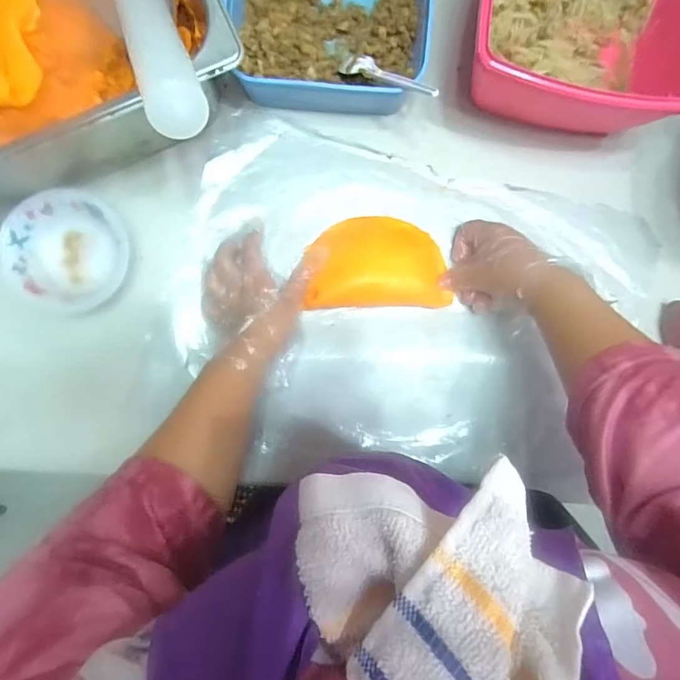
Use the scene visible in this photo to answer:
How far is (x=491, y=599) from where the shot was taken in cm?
15.8

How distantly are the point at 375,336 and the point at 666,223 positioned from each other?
336 mm

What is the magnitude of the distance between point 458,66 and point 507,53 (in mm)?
61

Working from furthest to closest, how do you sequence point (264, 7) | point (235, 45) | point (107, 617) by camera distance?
1. point (264, 7)
2. point (235, 45)
3. point (107, 617)

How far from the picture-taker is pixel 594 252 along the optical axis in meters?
0.496

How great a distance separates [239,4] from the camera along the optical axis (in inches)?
18.08

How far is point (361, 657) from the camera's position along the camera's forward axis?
16.0 cm

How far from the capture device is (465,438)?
0.492m

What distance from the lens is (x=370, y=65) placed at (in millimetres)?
458

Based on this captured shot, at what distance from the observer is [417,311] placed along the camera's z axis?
1.603 ft

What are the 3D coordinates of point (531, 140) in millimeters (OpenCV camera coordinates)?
(212, -221, 508)

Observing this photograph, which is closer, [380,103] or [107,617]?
[107,617]

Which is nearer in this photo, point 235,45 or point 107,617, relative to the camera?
point 107,617

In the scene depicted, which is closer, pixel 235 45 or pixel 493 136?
pixel 235 45

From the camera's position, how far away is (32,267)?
1.546 ft

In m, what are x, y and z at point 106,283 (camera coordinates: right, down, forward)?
(-0.246, -0.059, 0.483)

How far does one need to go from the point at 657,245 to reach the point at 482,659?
49.2 centimetres

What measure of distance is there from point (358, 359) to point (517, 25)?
1.241 ft

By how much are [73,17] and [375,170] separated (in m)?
0.294

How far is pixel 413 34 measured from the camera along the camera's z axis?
46.8cm

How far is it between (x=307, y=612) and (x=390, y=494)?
0.053m

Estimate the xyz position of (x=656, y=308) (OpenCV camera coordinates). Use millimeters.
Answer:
(344, -34, 499)

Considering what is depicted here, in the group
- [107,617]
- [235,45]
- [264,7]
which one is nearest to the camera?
[107,617]
